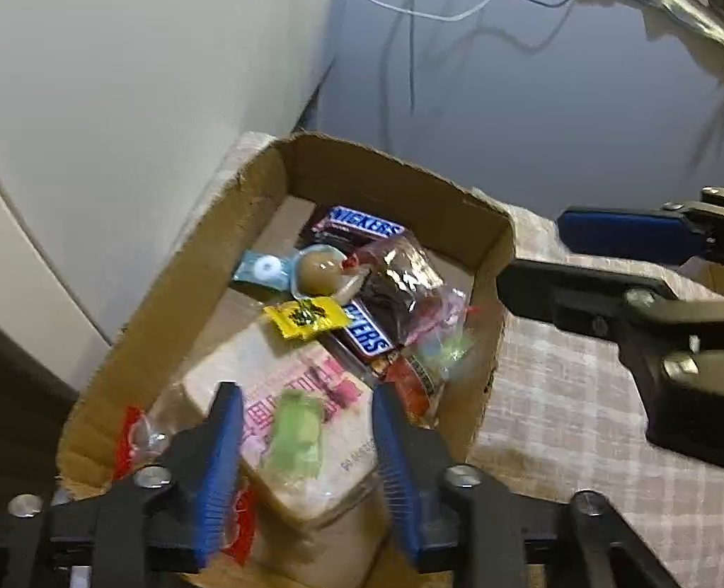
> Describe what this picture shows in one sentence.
An open cardboard box holding Snickers bars and other wrapped snacks sits on a checked cloth, with black and blue gripper fingers reaching in from the bottom and more gripper parts at the right.
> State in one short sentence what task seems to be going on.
A gripper seems to be picking up or placing wrapped snacks in a cardboard box.
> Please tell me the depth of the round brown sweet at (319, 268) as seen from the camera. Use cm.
25.4
